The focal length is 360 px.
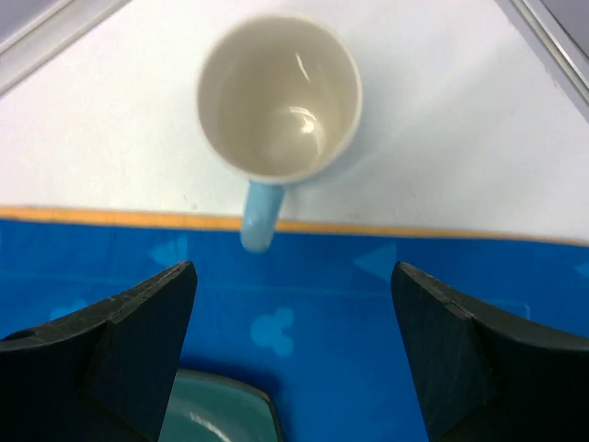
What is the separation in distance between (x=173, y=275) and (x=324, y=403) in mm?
190

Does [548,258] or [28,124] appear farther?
[28,124]

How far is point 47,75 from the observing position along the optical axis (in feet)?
0.94

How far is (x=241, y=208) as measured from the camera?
0.27 meters

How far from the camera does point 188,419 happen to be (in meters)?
0.26

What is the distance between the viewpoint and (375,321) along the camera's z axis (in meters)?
0.26

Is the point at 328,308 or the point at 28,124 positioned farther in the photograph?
the point at 28,124

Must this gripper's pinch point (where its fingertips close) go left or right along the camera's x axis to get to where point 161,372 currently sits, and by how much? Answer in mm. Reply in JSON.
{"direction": "left", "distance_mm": 41}

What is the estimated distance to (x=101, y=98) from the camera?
28.3cm

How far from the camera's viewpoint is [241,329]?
10.57 inches

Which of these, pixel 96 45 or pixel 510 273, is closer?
pixel 510 273

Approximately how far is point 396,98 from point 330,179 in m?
0.08

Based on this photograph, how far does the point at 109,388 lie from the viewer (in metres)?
0.08

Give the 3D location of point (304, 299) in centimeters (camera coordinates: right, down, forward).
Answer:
(0.9, 5.9, 26.6)

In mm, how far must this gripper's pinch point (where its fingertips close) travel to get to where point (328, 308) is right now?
127

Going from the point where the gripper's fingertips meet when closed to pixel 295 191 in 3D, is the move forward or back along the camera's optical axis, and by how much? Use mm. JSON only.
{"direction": "forward", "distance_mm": 121}

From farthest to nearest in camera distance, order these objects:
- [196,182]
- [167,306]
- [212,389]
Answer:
1. [196,182]
2. [212,389]
3. [167,306]

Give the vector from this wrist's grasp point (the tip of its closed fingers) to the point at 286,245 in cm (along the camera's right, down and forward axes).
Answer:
(-0.4, -0.2, 11.9)

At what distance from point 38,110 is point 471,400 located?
34.2 centimetres

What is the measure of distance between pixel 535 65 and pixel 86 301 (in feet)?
1.24

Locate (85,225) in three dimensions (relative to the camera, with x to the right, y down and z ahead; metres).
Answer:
(-0.159, 0.004, 0.278)

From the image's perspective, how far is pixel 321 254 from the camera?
26.6cm

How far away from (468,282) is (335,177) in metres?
0.12

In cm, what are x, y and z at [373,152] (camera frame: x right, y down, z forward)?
(6.0, -4.9, 26.8)

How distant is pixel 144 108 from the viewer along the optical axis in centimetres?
28.0

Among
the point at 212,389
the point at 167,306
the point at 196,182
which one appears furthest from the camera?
the point at 196,182

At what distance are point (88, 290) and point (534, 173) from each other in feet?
1.13
